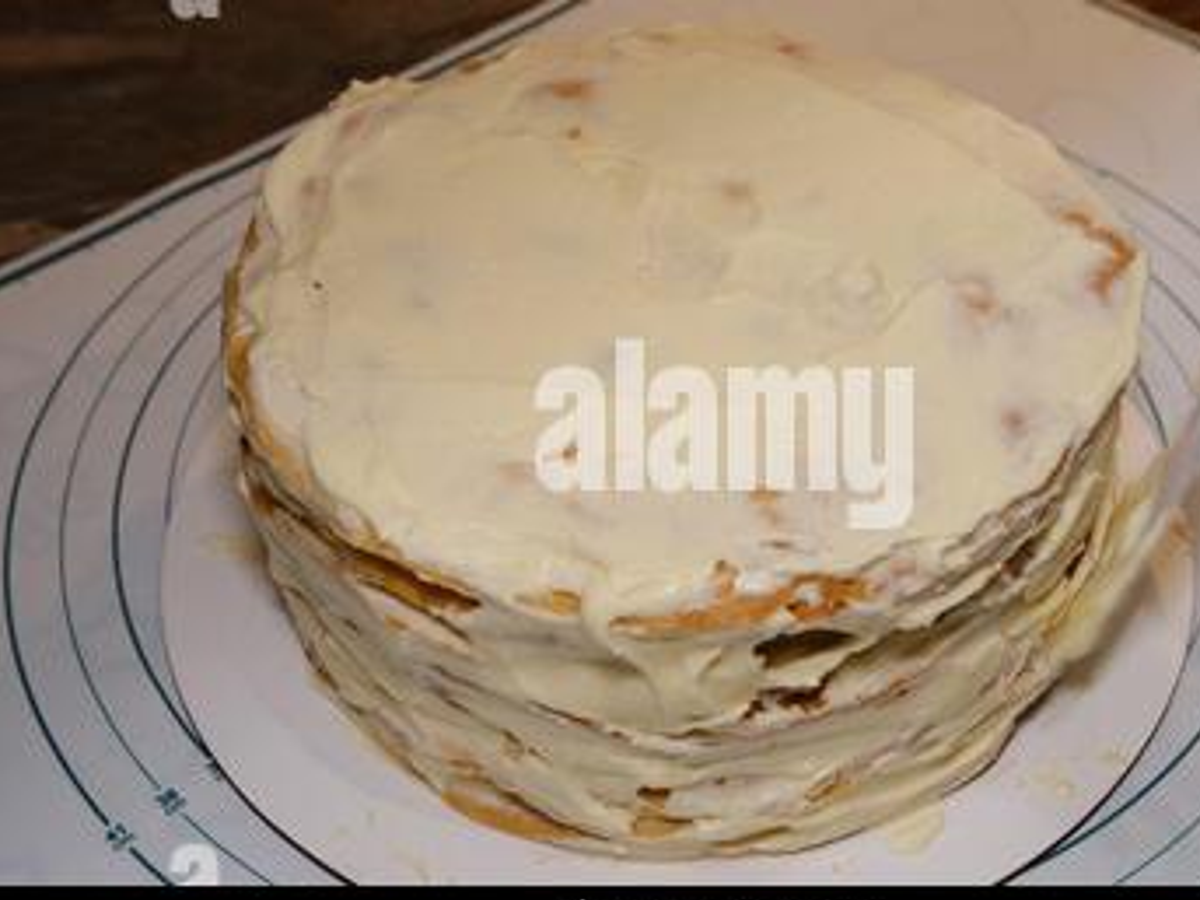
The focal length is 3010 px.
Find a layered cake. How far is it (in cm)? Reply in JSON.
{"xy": [673, 583], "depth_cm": 68.6}
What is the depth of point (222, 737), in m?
0.777
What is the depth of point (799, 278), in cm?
74.6
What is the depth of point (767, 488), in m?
0.707
